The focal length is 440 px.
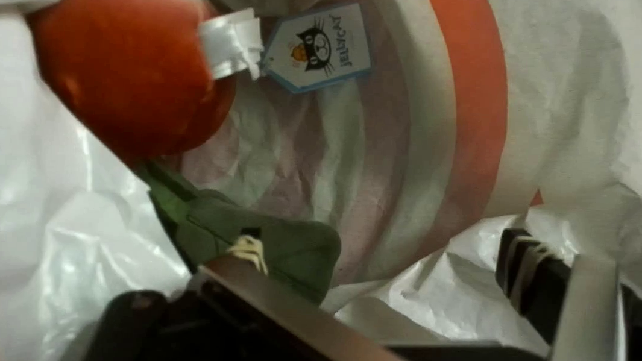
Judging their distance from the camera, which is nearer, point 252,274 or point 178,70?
point 252,274

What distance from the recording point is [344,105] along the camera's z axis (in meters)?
0.21

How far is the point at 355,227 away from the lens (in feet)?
0.78

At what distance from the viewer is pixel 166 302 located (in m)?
0.10

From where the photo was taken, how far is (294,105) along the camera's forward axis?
214 millimetres

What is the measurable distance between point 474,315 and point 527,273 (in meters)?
0.06

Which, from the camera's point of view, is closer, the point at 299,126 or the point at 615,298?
the point at 615,298

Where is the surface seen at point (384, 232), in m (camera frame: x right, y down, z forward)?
(0.033, 0.027, 0.236)

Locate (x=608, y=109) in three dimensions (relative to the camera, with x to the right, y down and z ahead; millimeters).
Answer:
(120, -30, 191)

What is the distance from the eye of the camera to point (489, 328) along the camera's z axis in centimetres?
20.0

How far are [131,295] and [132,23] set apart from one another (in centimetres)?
8.5

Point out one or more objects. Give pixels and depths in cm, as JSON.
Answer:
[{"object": "plushie", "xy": [128, 70], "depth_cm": 13.9}]

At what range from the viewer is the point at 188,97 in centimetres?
14.9

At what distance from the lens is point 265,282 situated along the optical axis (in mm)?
110

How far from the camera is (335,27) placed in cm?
20.0

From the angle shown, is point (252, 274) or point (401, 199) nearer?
point (252, 274)

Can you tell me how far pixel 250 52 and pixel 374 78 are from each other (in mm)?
76

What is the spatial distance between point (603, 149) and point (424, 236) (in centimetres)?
8.7
